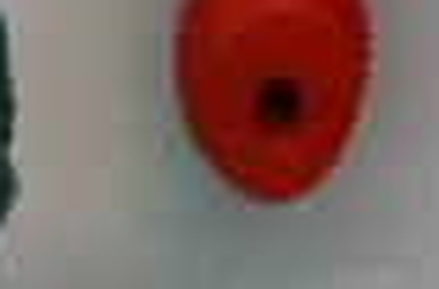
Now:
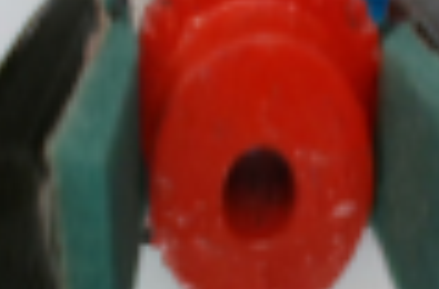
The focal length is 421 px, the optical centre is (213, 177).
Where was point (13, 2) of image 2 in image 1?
out of view
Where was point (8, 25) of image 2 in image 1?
out of view
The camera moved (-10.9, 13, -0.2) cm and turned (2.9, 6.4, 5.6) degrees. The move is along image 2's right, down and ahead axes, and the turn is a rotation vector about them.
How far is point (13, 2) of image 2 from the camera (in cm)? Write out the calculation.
In image 1: out of view, so can't triangulate
Depth by eye: about 30.1 cm
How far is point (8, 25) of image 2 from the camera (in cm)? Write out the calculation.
In image 1: out of view, so can't triangulate
Depth by eye: about 30.7 cm
